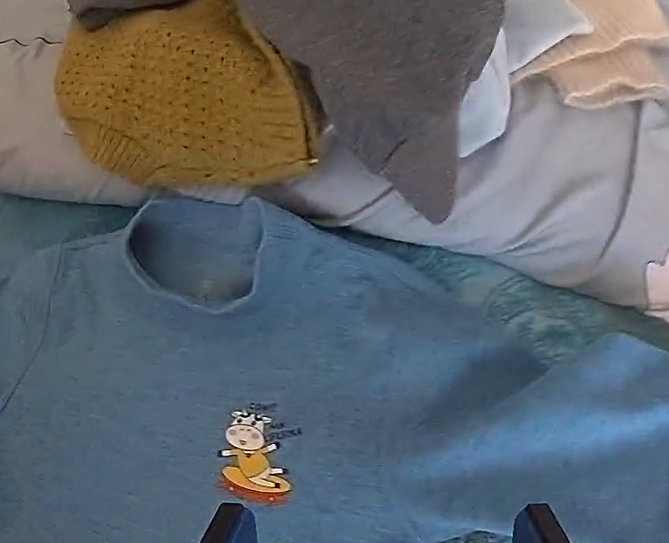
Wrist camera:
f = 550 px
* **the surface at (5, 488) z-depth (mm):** 315
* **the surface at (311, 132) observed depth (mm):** 299
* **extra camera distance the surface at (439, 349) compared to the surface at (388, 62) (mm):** 50
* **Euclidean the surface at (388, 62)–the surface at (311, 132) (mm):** 61
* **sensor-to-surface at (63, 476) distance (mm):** 313
